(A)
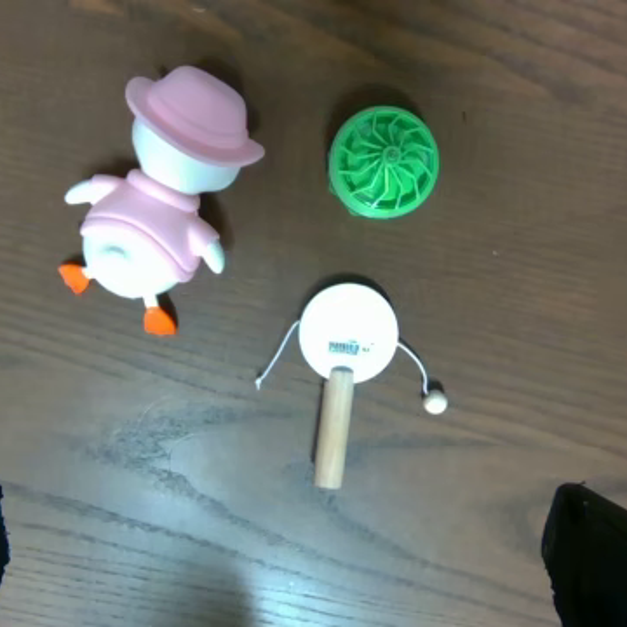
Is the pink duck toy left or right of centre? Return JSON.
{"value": "left"}

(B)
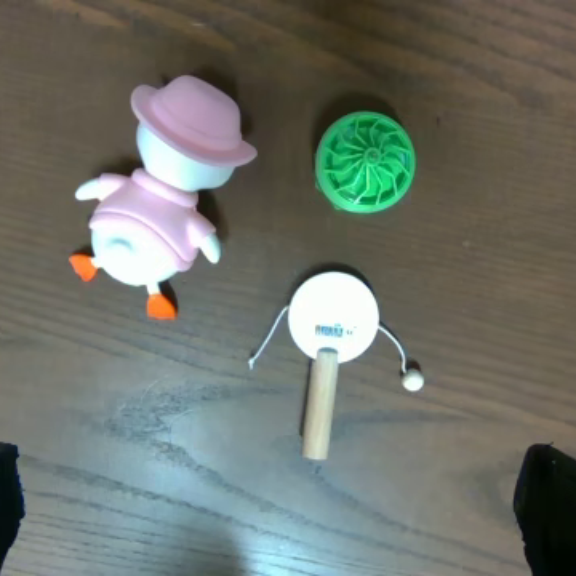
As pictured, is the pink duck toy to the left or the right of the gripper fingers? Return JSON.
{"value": "left"}

